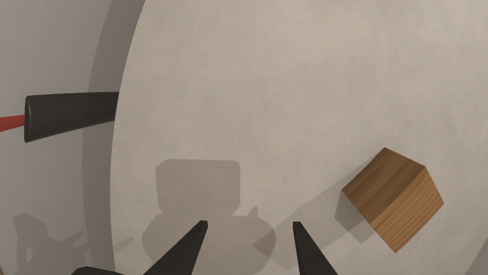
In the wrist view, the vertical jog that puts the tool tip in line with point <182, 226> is 8.8 cm down.
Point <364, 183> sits 21.5 cm from the camera.
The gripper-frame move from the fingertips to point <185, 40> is 7.6 cm left, 12.8 cm up and 12.1 cm forward.
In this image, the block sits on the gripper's right.
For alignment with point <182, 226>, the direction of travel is left.
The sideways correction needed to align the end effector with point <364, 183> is 11.3 cm right.
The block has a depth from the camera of 16.6 cm.
